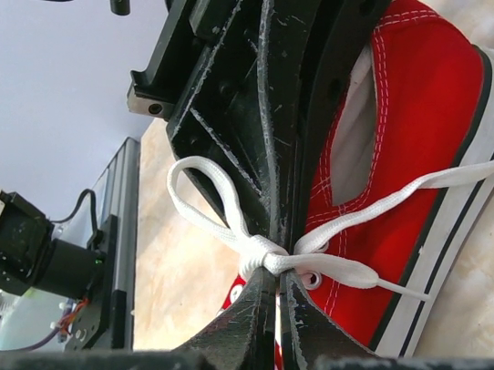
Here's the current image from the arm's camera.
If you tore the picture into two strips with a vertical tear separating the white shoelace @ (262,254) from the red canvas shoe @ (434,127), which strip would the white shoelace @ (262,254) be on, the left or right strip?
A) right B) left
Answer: B
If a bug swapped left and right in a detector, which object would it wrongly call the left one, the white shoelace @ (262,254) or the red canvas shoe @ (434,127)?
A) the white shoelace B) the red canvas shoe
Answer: B
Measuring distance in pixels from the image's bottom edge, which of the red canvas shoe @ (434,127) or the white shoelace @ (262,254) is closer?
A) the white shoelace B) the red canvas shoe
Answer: A
